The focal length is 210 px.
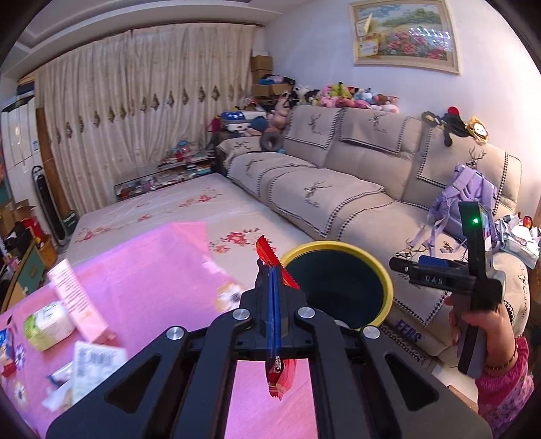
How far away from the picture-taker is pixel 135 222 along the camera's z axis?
1.528 metres

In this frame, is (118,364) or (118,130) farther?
(118,130)

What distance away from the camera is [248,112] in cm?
212.7

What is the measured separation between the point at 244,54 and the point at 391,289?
314.2 cm

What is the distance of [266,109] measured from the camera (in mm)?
2374

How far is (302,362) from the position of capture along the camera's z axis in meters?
0.204

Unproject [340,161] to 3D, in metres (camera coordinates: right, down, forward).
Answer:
(0.576, -0.494, 1.556)

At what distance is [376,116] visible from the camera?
4.172 feet

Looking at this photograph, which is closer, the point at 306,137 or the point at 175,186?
the point at 306,137

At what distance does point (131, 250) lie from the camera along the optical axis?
0.345 meters

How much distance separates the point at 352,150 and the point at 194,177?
1.755 m

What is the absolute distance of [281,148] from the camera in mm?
2119

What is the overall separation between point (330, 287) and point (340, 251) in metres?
0.108

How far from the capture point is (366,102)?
1402mm

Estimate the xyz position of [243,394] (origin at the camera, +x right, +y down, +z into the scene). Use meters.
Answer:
(-0.028, 0.189, 0.169)

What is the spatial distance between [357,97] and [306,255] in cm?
169.1

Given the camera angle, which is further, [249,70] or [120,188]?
[249,70]

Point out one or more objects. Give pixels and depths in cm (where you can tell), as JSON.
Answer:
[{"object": "red wrapper", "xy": [279, 375]}, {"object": "yellow-rimmed bin", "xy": [338, 290], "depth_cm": 48.8}]
